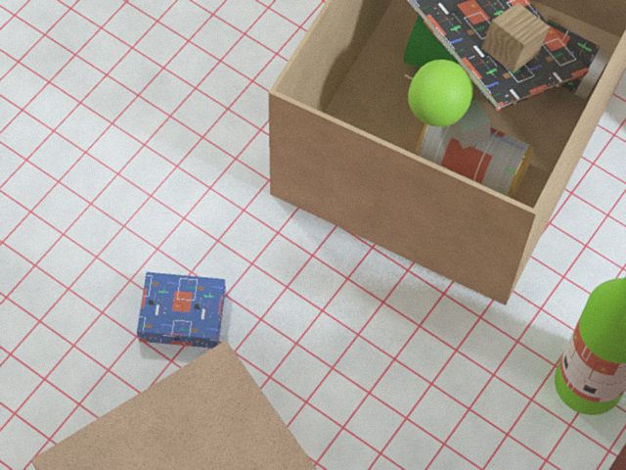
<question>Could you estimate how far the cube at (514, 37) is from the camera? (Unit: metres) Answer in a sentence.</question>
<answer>The scene depth at the cube at (514, 37) is 1.55 m.</answer>
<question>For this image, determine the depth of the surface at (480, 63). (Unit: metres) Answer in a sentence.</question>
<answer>Seen from the camera, the surface at (480, 63) lies at a depth of 1.59 m.</answer>
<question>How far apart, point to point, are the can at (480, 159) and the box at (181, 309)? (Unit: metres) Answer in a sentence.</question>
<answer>The Euclidean distance from the can at (480, 159) to the box at (181, 309) measures 0.38 m.</answer>
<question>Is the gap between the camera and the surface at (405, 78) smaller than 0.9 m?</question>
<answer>No.</answer>
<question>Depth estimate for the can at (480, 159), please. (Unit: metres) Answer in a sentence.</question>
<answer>In camera coordinates, the can at (480, 159) has a depth of 1.65 m.</answer>
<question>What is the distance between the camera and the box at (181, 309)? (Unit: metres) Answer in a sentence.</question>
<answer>The scene depth at the box at (181, 309) is 1.59 m.</answer>
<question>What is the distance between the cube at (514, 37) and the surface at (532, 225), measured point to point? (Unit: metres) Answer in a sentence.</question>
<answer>The distance from the cube at (514, 37) to the surface at (532, 225) is 0.22 m.</answer>
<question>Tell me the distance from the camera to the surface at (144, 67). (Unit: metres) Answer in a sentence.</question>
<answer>The range from the camera to the surface at (144, 67) is 1.77 m.</answer>
